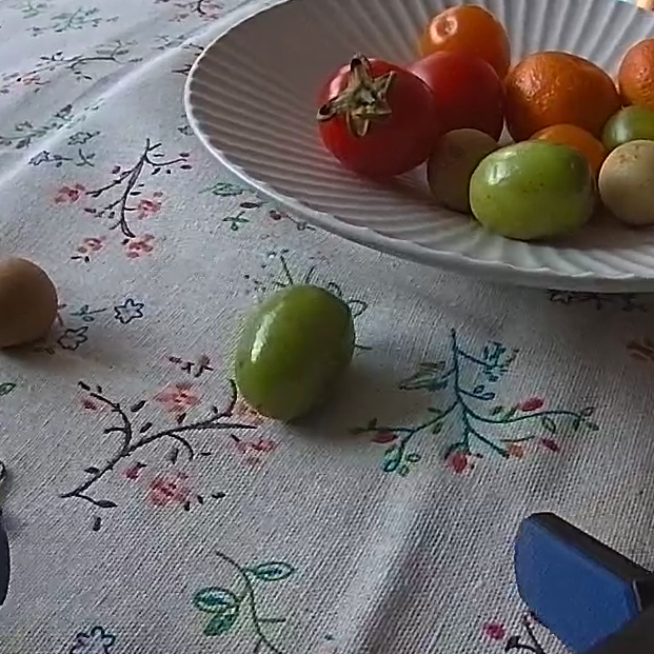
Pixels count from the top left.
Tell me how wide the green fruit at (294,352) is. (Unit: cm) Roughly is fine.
Around 3 cm across.
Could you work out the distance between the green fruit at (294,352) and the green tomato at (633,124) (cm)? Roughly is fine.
Estimated: 13 cm.
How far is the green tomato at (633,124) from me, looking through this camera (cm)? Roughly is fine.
About 21 cm.
